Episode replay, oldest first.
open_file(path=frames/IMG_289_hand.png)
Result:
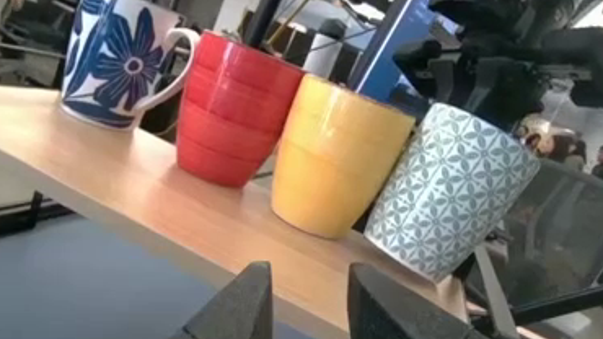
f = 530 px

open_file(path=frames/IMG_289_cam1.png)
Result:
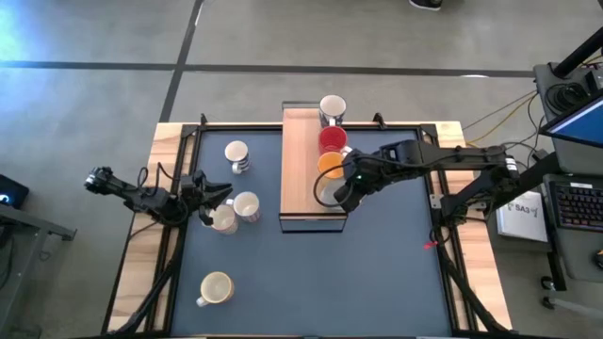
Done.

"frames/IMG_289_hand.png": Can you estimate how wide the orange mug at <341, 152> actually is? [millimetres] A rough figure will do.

about 78 mm

